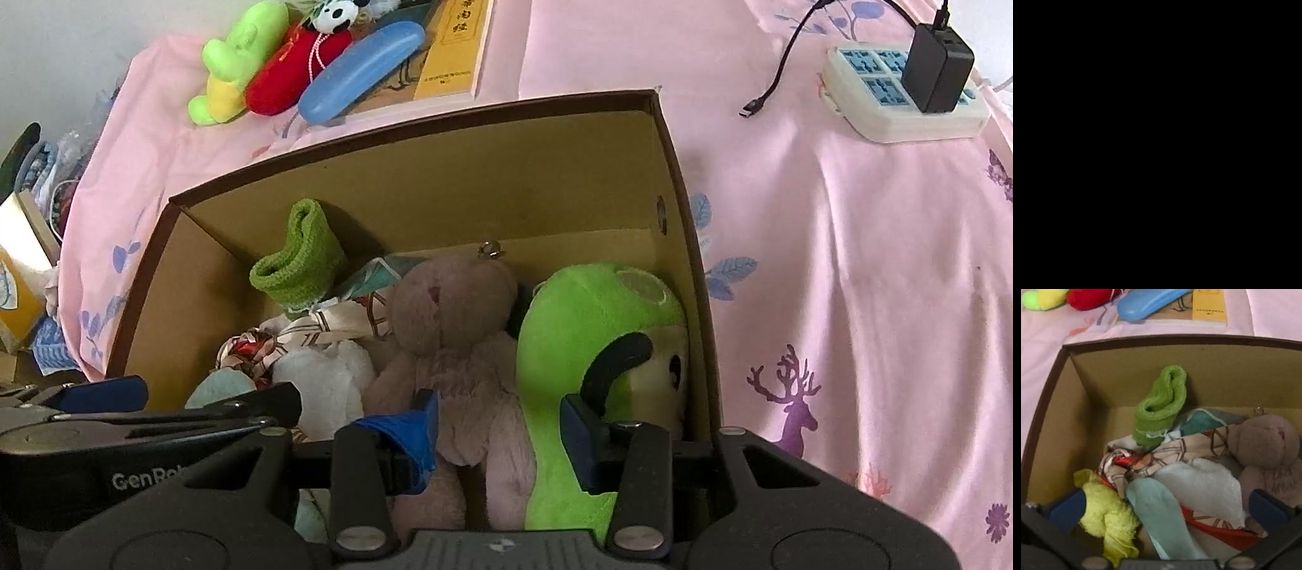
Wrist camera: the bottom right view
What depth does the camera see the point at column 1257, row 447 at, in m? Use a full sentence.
The depth of the point at column 1257, row 447 is 0.208 meters.
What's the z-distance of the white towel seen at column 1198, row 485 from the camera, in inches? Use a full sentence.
The white towel seen at column 1198, row 485 lies at roughly 7.5 inches from the camera.
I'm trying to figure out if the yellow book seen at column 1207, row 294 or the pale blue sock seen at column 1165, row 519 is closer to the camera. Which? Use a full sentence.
Comparing how far the yellow book seen at column 1207, row 294 and the pale blue sock seen at column 1165, row 519 are from the camera, the nearer is the pale blue sock.
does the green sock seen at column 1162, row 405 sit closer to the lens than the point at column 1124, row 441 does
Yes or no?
yes
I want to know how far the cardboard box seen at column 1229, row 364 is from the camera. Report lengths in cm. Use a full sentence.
The distance from the camera to the cardboard box seen at column 1229, row 364 is 22.8 centimeters.
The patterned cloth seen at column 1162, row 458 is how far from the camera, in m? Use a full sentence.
Along the camera's viewing axis, the patterned cloth seen at column 1162, row 458 is 0.221 meters out.
